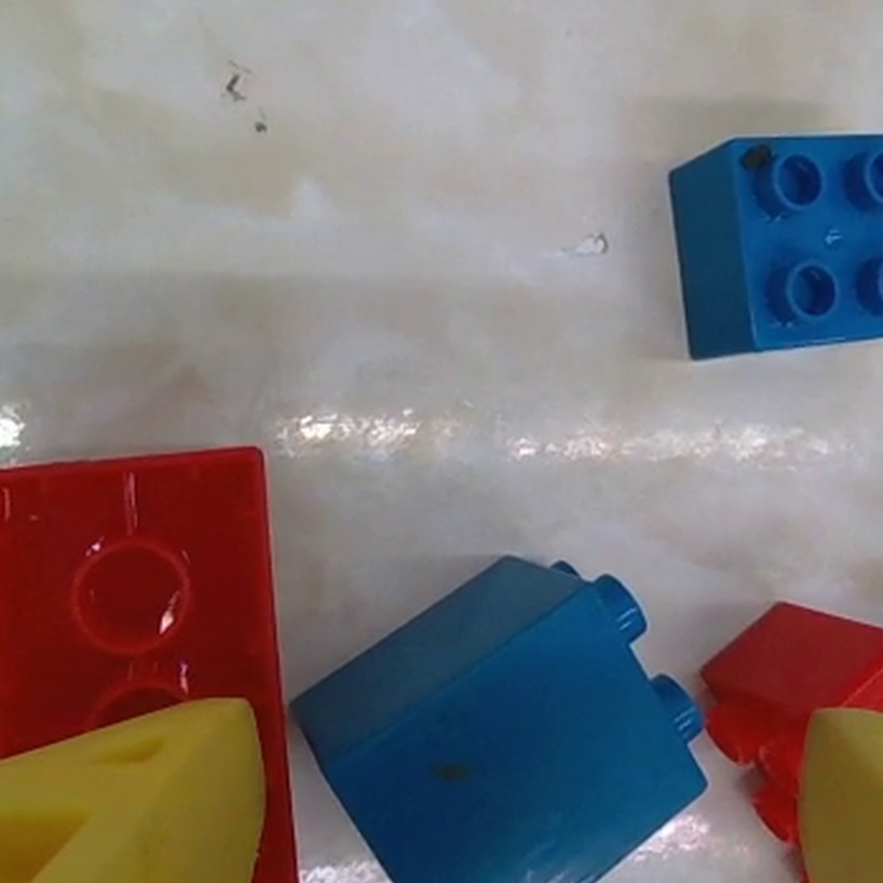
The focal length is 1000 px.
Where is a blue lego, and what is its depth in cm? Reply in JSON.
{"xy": [503, 752], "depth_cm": 11.7}
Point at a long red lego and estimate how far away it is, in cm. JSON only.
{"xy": [803, 660], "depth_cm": 14.7}
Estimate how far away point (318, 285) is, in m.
0.144
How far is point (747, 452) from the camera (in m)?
0.166
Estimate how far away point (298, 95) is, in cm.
14.4
